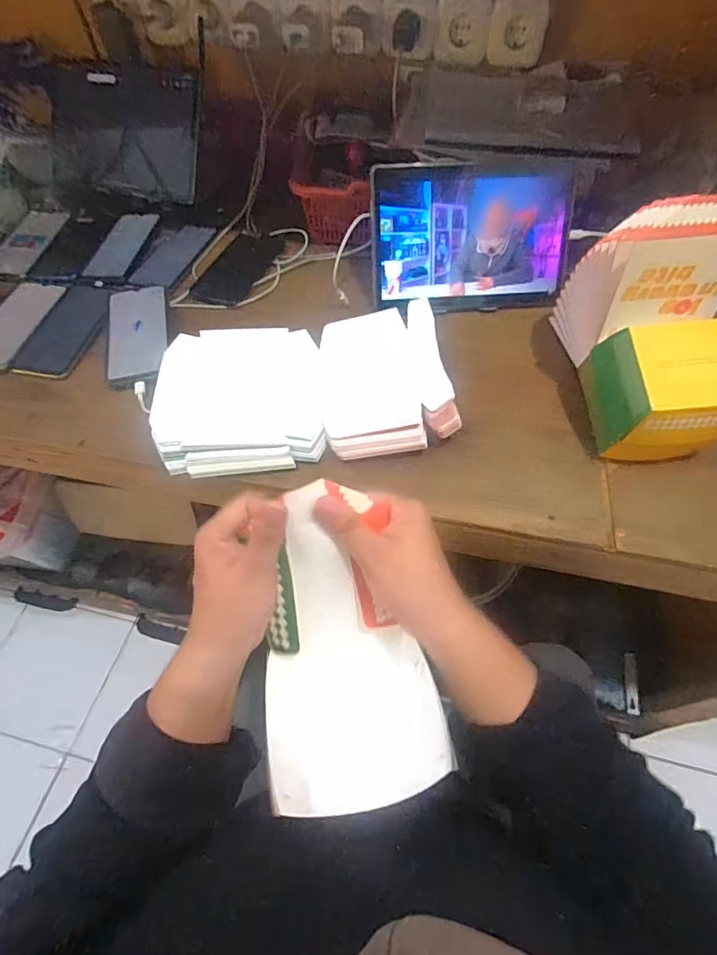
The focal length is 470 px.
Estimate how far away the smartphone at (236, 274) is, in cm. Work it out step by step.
Edge pixels: (269, 235), (205, 304)
Actual size parallel to the image plane ≈ 13.8 cm
Size in pixels = √((269 − 205)² + (304 − 235)²) = 94 px
Distance = focal length × actual size / size in pixels = 470 × 13.8 / 94 = 69.0 cm
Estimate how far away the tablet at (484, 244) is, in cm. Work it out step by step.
Edge pixels: (371, 235), (568, 235)
Actual size parallel to the image plane ≈ 25.5 cm
Size in pixels = 568 − 371 = 197 px
Distance = focal length × actual size / size in pixels = 470 × 25.5 / 197 = 60.8 cm
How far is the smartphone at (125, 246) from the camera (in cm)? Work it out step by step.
Edge pixels: (82, 276), (158, 214)
Actual size parallel to the image plane ≈ 14.9 cm
Size in pixels = √((158 − 82)² + (276 − 214)²) = 98 px
Distance = focal length × actual size / size in pixels = 470 × 14.9 / 98 = 71.5 cm
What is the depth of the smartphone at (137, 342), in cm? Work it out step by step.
Edge pixels: (133, 289), (133, 383)
Actual size parallel to the image plane ≈ 12.1 cm
Size in pixels = 383 − 289 = 94 px
Distance = focal length × actual size / size in pixels = 470 × 12.1 / 94 = 60.5 cm
